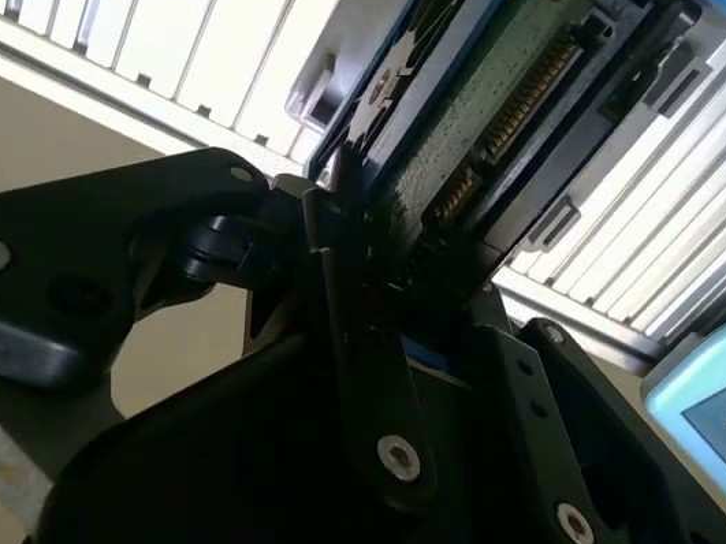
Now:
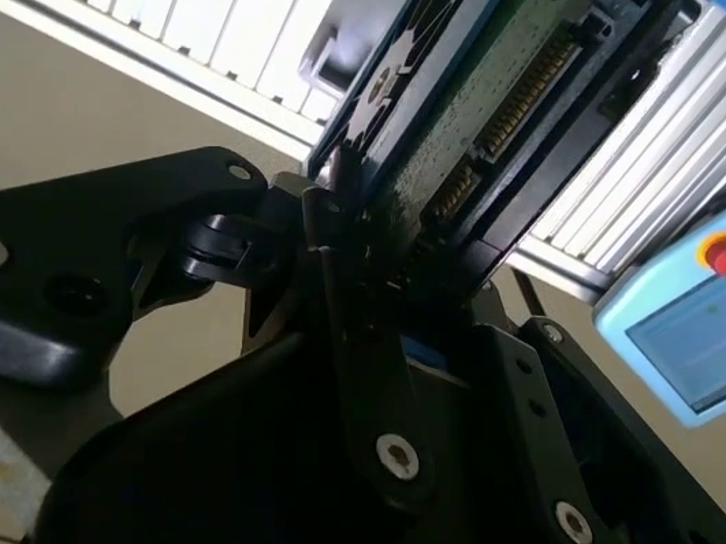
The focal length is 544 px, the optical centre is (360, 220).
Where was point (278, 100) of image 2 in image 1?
[262, 140]
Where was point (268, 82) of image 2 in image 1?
[249, 121]
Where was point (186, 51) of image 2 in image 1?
[146, 81]
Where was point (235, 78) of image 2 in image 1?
[208, 114]
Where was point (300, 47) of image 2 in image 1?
[287, 79]
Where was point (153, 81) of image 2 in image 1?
[108, 118]
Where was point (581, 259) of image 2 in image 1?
[627, 324]
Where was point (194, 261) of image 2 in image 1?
on the gripper
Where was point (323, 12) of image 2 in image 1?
[316, 35]
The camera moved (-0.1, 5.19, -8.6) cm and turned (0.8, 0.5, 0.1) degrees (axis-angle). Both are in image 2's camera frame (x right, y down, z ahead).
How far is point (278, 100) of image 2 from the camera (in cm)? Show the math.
Match in image 1: (262, 140)
Lens distortion: small
Corrected for the turn = (262, 140) rotated by (-0.8, -0.5, -0.1) degrees = (257, 148)
Disparity in y = 148 - 100 = 48 px
Pixels from centre = 148 - 220 = -72 px
Depth = (focal length * move down - pixels from centre * move ahead) / disparity = (544 * 5.19 - (-72) * (-8.6)) / 48 = (2823.36 - 619.2) / 48 = 2204.16 / 48 = 45.9 cm
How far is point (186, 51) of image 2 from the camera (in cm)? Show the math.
Match in image 1: (146, 81)
Lens distortion: small
Corrected for the turn = (146, 81) rotated by (-0.8, -0.5, -0.1) degrees = (141, 89)
Disparity in x = 141 - 186 = -45 px
Pixels from centre = 141 - 360 = -219 px
Depth = (focal length * move right - pixels from centre * move ahead) / disparity = (544 * (-0.1) - (-219) * (-8.6)) / (-45) = (-54.4 - 1883.4) / (-45) = -1937.8 / (-45) = 43.1 cm
